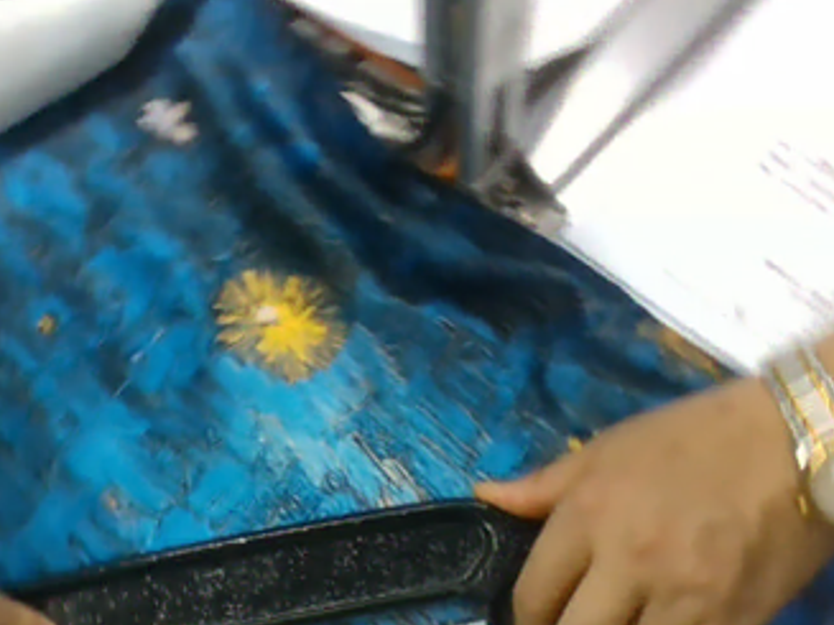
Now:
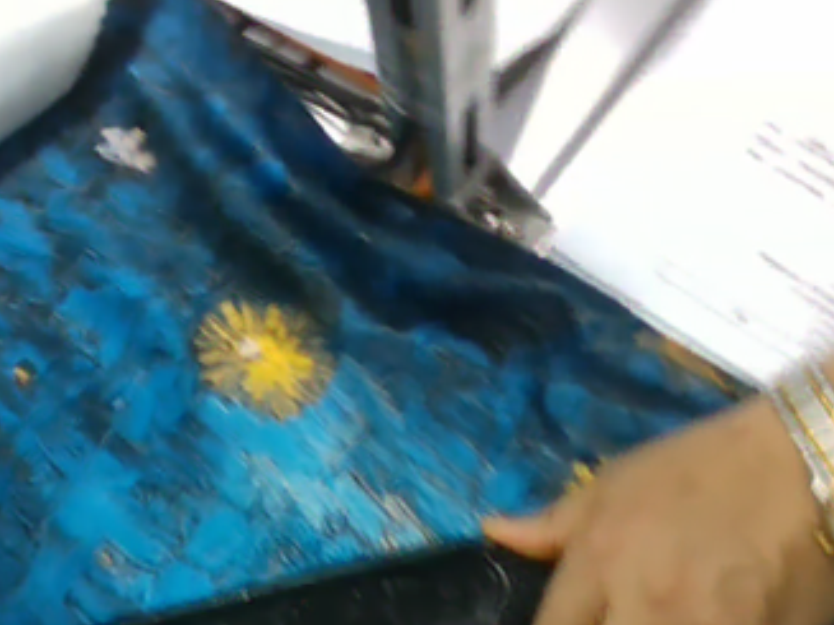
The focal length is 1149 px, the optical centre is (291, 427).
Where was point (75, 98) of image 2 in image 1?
[124, 69]
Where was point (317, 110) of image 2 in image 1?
[353, 99]
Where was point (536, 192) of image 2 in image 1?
[555, 188]
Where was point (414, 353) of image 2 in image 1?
[424, 325]
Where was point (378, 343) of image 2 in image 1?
[391, 314]
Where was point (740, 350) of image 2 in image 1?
[737, 343]
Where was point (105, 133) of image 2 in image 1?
[150, 105]
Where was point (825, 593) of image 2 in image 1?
[799, 553]
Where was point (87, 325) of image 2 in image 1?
[114, 282]
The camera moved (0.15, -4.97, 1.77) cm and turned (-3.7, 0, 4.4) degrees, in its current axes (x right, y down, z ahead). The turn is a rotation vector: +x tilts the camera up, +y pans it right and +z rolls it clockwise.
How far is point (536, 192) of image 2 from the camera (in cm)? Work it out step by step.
In image 1: (555, 188)
Lens distortion: small
Without the rotation = (555, 188) rotated by (3.7, 0, -4.4) degrees = (537, 89)
Disparity in y = 89 - 192 = -103 px
Pixels from centre = 89 - 427 = -338 px
Depth = (focal length * move down - pixels from centre * move ahead) / disparity = (1149 * (-4.97) - (-338) * 1.77) / (-103) = (-5710.53 - (-598.26)) / (-103) = -5112.27 / (-103) = 49.6 cm
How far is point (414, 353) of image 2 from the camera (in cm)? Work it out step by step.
In image 1: (424, 325)
Lens distortion: small
Without the rotation = (424, 325) rotated by (3.7, 0, -4.4) degrees = (414, 240)
Disparity in y = 240 - 353 = -113 px
Pixels from centre = 240 - 427 = -187 px
Depth = (focal length * move down - pixels from centre * move ahead) / disparity = (1149 * (-4.97) - (-187) * 1.77) / (-113) = (-5710.53 - (-330.99)) / (-113) = -5379.54 / (-113) = 47.6 cm
